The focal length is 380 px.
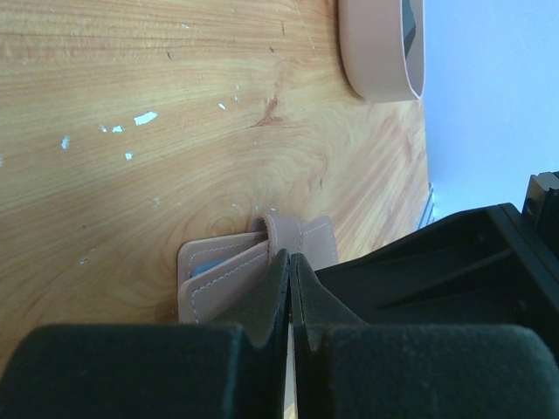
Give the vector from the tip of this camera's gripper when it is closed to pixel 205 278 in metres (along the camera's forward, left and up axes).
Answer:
(-0.027, 0.028, -0.002)

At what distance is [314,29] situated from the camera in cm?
22.1

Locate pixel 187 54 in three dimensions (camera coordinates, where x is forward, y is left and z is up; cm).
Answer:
(12.7, 3.1, 5.2)

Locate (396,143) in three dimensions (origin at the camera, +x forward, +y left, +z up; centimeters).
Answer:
(42.3, -13.3, 7.5)

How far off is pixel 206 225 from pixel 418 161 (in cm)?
49.3

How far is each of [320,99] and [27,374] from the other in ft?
0.70

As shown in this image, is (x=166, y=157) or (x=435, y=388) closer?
(x=435, y=388)

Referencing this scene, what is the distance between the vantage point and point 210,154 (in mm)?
138

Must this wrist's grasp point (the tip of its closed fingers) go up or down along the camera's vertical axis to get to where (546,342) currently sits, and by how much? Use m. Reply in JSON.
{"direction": "down", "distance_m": 0.018}

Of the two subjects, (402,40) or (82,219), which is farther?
(402,40)

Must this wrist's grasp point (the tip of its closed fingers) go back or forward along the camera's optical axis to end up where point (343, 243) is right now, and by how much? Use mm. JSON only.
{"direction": "forward", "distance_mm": 115}

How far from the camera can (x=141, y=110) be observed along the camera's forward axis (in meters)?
0.11

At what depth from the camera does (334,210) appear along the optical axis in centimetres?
24.8

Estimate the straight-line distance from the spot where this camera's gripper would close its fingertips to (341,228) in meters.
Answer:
0.12

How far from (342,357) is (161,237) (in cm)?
9.4

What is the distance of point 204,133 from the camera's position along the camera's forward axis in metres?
0.14

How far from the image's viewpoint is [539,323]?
4.22 inches

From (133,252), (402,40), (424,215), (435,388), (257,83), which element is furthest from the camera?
(424,215)

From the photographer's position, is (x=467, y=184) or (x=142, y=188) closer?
(x=142, y=188)

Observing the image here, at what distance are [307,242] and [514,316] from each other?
88 millimetres

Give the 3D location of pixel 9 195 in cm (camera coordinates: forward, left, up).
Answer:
(8.0, 5.6, 0.3)

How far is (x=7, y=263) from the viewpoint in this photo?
8.0cm

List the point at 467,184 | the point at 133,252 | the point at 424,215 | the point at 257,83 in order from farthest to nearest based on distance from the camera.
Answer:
the point at 467,184
the point at 424,215
the point at 257,83
the point at 133,252

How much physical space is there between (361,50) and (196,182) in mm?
166

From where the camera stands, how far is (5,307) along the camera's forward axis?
79mm

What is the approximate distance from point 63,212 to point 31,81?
3.0 cm

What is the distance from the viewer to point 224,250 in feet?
0.46
